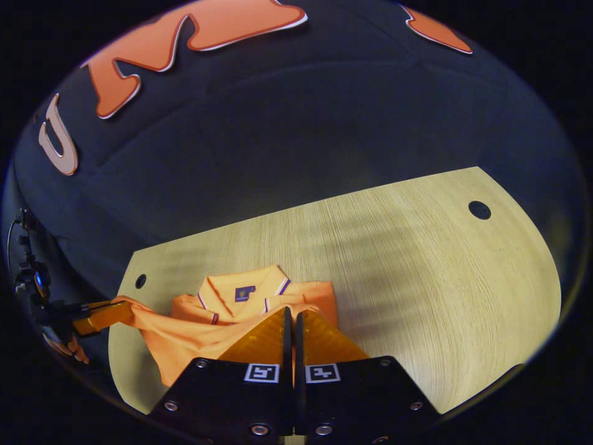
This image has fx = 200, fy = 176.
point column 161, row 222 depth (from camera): 42.4 cm
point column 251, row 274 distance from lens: 31.6 cm
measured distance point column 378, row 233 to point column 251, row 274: 22.5 cm
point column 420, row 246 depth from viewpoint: 26.1 cm
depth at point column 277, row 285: 28.3 cm
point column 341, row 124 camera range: 26.0 cm
